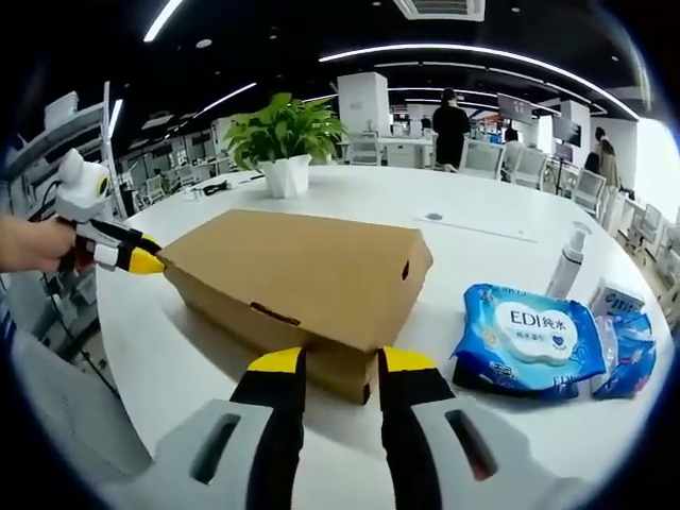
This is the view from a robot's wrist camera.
Which sits closer to the camera, point 400,359 or point 375,112, in this frame?
Point 400,359.
Is point 311,192 nearer the camera than point 476,120 is? True or false?
True.
What's the camera's distance to point 183,337? A rough figure will do.
Roughly 224 mm.
If I'm looking through this camera, how far away is point 479,262? A rough figure will do.
Roughly 309 mm.
Give me the depth of point 305,244. A rough figure will do.
Roughly 194 mm.
